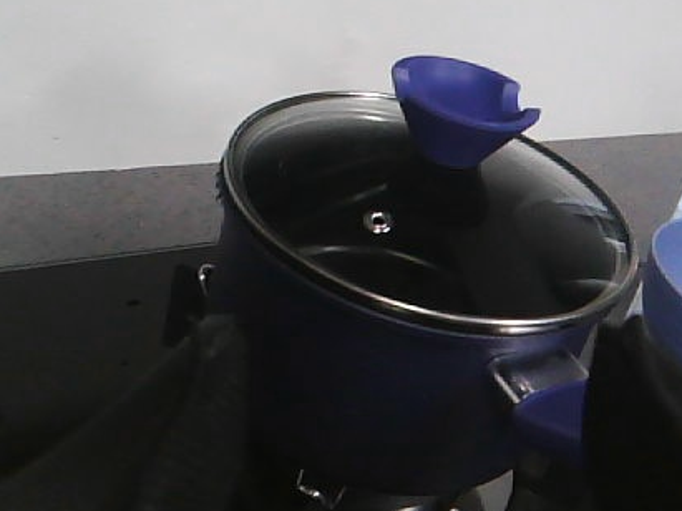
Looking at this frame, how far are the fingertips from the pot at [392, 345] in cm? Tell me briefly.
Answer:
Distance is 15.0 cm.
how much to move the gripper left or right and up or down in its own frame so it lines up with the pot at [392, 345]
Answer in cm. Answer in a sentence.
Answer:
It's 0.8 cm left and 8.1 cm down in the gripper's frame.
